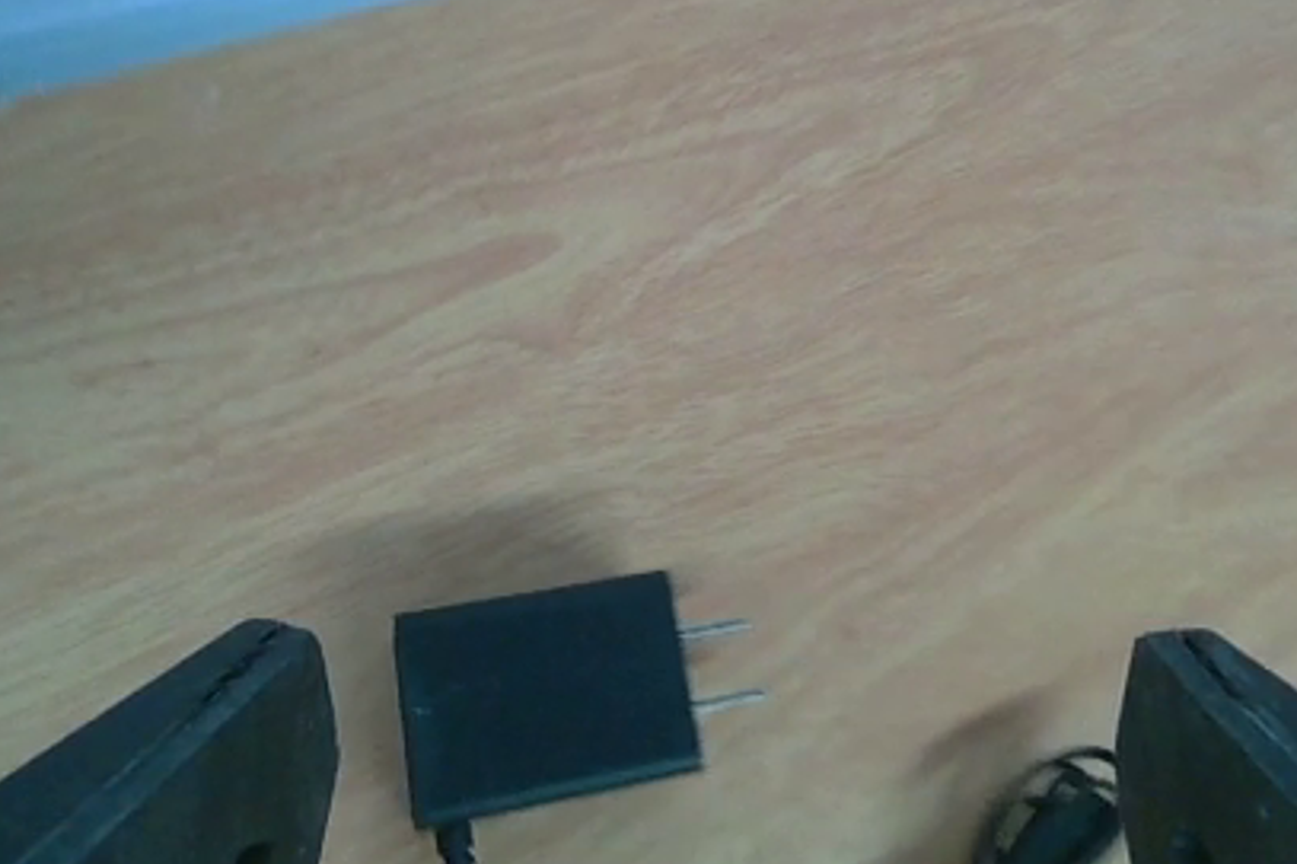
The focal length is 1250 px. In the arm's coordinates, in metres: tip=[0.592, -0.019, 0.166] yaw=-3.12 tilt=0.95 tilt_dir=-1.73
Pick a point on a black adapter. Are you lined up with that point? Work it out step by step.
Black adapter: pixel (543, 696)
Going straight down, the gripper lands at: (552, 799)
Offset right in the image: about -0.003 m
Offset up in the image: about 0.015 m
Image right, in the arm's axes = (cos(yaw), sin(yaw)) = (cos(-3.12), sin(-3.12)) = (-1.000, -0.022)
Image up, in the arm's axes = (-sin(yaw), cos(yaw)) = (0.022, -1.000)
Move = offset right * image right + offset up * image up = -0.003 * (-1.000, -0.022) + 0.015 * (0.022, -1.000) = (0.003, -0.015) m
Target = tip + move = (0.592, -0.019) + (0.003, -0.015) = (0.595, -0.034) m
Distance to move = sqrt(0.003^2 + (-0.015)^2) = 0.015 m
Lined up (within 0.02 m)? 0.015 < 0.02, so yes
